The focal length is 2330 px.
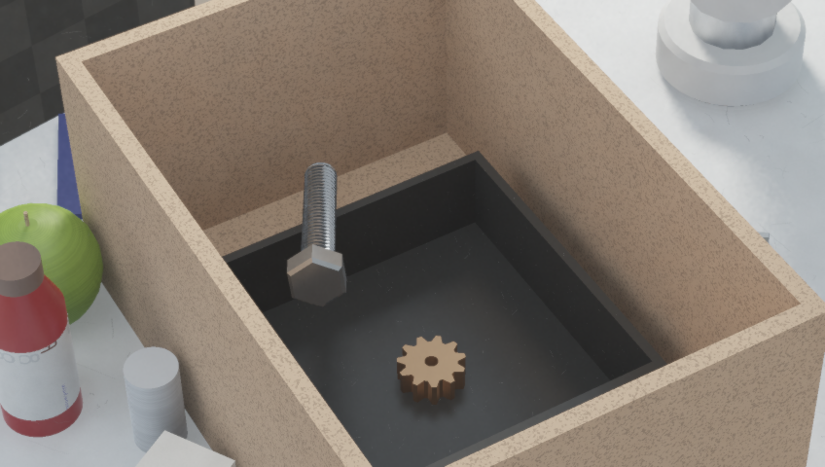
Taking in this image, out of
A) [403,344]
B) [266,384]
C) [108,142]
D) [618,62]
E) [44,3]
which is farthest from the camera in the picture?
[44,3]

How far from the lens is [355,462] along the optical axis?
110.8 centimetres

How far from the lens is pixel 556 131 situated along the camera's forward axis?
136.2cm

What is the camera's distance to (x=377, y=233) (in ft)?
4.630

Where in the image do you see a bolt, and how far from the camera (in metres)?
(318, 241), 1.329 metres

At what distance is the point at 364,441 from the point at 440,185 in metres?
0.175

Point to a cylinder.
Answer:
(154, 395)

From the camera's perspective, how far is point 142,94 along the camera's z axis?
4.452ft

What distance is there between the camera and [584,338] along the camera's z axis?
1.369 m

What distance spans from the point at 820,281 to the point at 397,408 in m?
0.277

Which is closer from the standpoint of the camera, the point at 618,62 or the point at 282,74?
the point at 282,74

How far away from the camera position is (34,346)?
1290mm

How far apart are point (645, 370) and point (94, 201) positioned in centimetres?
33.8

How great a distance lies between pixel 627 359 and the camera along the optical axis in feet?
4.348

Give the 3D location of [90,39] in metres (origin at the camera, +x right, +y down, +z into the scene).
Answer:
(-0.261, -0.157, 1.888)

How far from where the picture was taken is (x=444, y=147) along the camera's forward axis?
1.506 m

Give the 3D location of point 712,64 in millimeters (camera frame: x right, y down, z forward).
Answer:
(195, -110, 1511)

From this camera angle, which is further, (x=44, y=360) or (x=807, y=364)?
(x=44, y=360)

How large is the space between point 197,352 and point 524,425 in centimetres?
18.5
